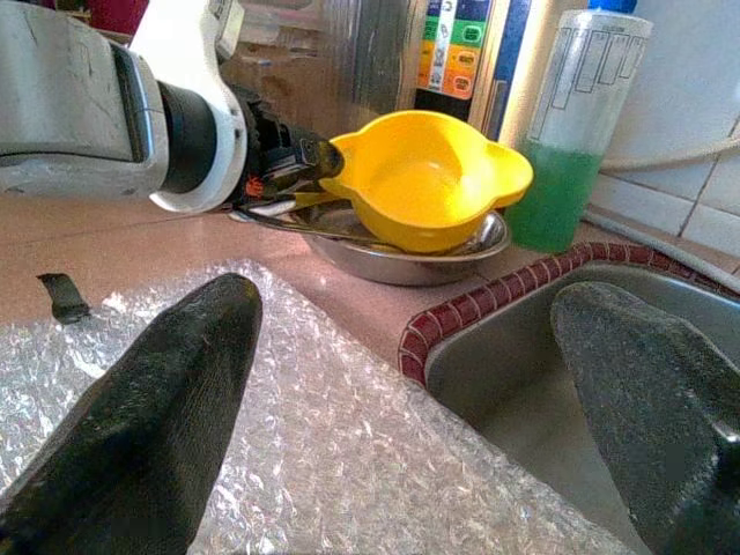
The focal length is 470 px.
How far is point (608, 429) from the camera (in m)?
0.082
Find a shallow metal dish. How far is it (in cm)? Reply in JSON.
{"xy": [386, 265], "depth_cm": 28.5}
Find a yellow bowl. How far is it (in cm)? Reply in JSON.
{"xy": [422, 178], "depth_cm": 34.9}
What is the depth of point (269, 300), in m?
0.235
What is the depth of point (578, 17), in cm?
32.3
